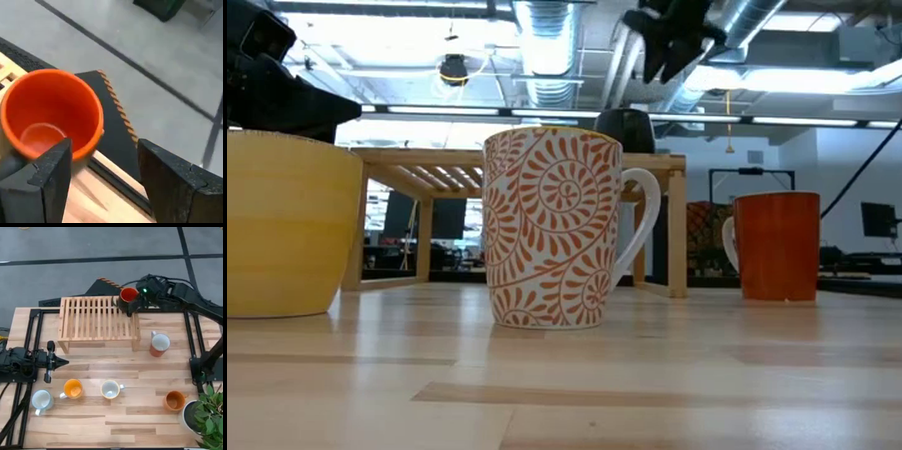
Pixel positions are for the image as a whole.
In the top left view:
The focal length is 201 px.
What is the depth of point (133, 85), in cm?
149.5
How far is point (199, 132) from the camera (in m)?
1.44
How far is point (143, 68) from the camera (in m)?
1.60
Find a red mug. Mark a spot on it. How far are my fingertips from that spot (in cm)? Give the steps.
Where the fingertips would meet: pixel (107, 146), depth ≈ 10.9 cm
Red mug: pixel (51, 121), depth ≈ 21.0 cm
Forward = object depth - fingertip depth = 21.0 - 10.9 = 10.1 cm
Right of the fingertips ≈ -4.8 cm
Down from the fingertips ≈ -0.9 cm
Straight-line distance = √(forward² + right² + down²) = √(10.1² + (-4.8)² + (-0.9)²) = 11.2 cm
